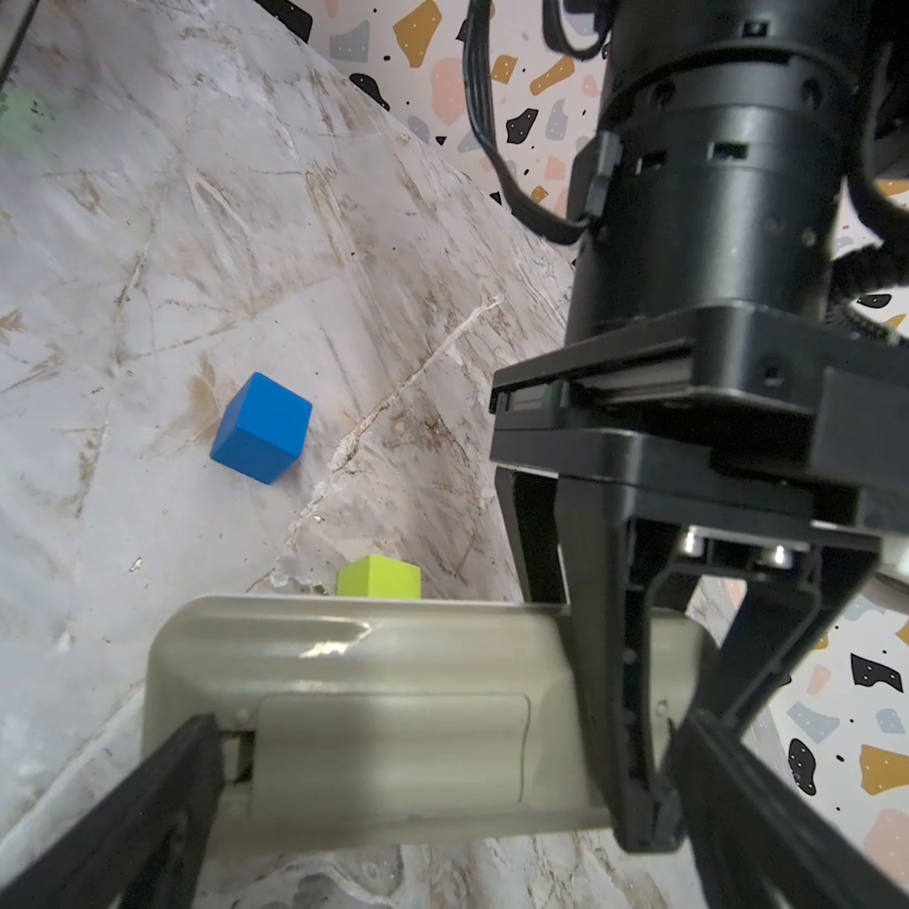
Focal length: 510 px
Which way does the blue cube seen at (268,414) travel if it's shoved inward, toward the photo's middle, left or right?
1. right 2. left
1. right
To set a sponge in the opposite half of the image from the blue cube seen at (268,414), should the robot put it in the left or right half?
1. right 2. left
1. right
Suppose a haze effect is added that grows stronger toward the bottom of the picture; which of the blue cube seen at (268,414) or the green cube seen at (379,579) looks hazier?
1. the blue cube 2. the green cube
2. the green cube
